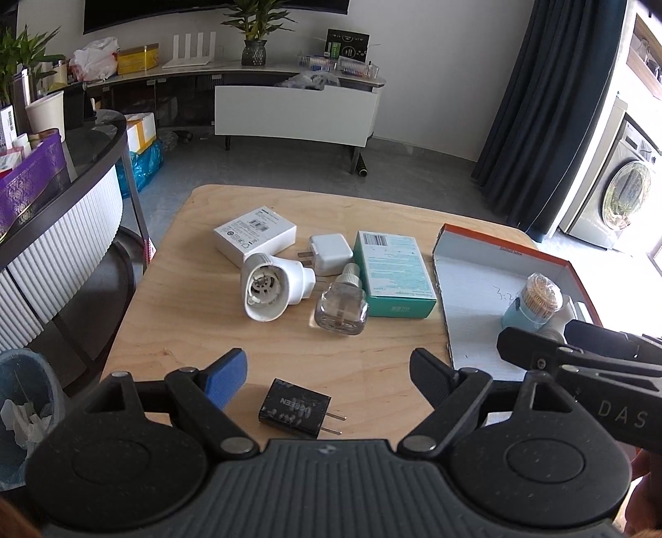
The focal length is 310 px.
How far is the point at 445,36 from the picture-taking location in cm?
105.4

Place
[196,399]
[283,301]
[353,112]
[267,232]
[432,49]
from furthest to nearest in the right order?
[432,49] → [353,112] → [267,232] → [283,301] → [196,399]

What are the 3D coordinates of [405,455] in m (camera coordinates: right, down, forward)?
(0.016, 0.038, 0.059)

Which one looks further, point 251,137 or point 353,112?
point 251,137

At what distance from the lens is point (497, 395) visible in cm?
8.4

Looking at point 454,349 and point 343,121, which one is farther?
point 343,121

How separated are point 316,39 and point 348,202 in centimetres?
120.4

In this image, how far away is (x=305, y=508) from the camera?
0.139ft

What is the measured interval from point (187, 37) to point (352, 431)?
5.291 feet

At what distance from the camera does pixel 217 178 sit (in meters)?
1.131

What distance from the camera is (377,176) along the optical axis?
52.68 inches

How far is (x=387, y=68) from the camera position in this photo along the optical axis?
1213 millimetres

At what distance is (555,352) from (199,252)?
32.7 cm

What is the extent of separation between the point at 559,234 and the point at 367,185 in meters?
1.128

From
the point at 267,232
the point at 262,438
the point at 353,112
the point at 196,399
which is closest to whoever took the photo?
the point at 196,399

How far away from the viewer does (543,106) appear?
0.903m

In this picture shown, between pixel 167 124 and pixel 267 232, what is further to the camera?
pixel 167 124

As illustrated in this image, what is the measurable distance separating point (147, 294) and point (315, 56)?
4.031 feet

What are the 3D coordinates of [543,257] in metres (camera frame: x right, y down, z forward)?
(0.294, -0.035, 0.353)

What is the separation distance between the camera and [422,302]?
0.924 ft

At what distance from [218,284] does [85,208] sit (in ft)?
1.133

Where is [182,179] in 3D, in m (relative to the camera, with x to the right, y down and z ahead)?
(-0.594, -0.415, 1.097)

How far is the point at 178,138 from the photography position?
1.297m
